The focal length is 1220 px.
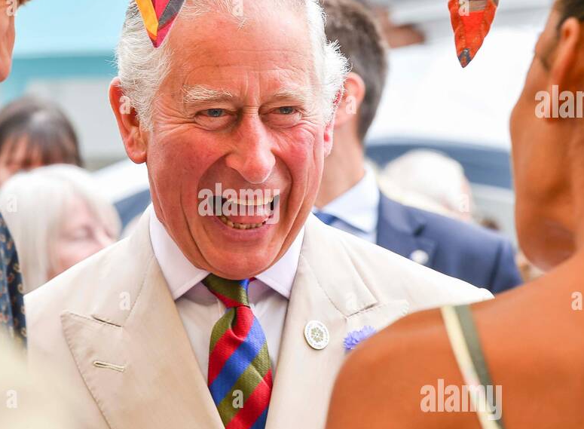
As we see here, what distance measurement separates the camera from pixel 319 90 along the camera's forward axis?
8.73 feet

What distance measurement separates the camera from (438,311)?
1472 millimetres

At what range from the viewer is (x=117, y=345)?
8.17 ft

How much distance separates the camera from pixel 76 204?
4176 mm

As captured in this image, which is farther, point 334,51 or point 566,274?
point 334,51

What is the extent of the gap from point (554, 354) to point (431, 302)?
122 cm

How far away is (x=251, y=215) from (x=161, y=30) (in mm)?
545

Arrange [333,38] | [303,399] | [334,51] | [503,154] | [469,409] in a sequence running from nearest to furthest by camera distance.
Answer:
1. [469,409]
2. [303,399]
3. [334,51]
4. [333,38]
5. [503,154]

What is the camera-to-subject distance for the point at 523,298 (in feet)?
4.80

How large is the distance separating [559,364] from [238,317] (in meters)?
1.18

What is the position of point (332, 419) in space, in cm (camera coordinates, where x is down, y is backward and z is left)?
(25, -150, -5)

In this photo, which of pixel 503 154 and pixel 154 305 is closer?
pixel 154 305

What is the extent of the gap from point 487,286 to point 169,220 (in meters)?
1.63

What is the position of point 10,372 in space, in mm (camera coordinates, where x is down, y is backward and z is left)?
(74, -566, 133)

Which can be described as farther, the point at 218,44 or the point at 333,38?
the point at 333,38

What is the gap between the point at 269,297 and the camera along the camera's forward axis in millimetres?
2616

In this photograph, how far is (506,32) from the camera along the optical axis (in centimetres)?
914

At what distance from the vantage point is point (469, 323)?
1439 mm

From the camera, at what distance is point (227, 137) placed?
2.59 m

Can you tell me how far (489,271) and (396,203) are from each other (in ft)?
1.33

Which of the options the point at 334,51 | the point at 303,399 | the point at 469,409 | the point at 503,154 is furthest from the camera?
the point at 503,154

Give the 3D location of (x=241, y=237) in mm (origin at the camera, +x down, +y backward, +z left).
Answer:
(49, -2554, 106)

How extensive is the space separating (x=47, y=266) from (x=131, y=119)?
4.77 feet
